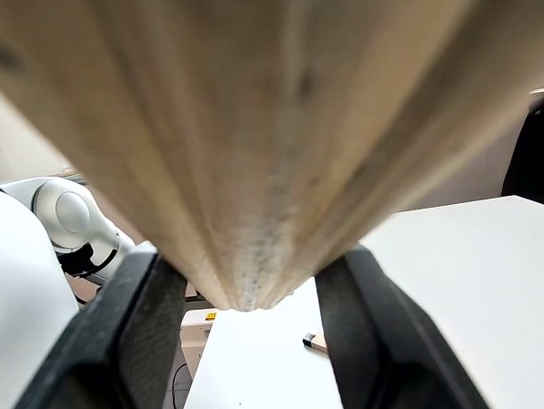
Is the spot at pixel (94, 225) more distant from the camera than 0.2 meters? yes
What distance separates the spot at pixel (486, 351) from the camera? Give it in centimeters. Looks like 34.0 centimeters.
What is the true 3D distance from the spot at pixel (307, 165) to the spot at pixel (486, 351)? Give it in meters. approx 0.434 meters
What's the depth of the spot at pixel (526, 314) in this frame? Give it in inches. Around 15.1 inches.
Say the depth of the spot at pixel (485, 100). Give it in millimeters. It's about 41 millimeters away.
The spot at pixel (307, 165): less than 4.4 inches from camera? yes
